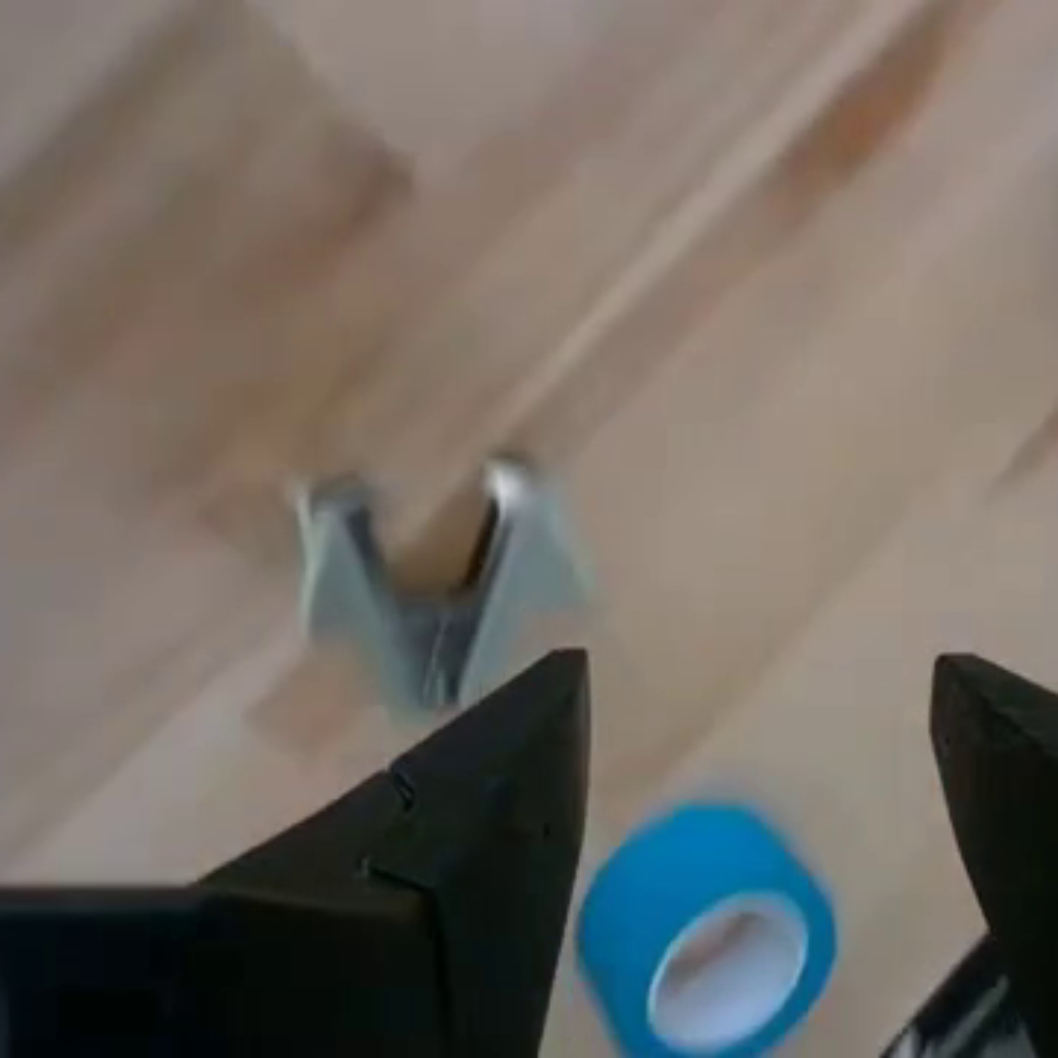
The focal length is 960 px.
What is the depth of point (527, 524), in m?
0.193
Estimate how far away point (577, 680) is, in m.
0.096
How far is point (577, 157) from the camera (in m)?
0.179
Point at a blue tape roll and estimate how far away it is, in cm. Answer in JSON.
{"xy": [703, 924], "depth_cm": 22.0}
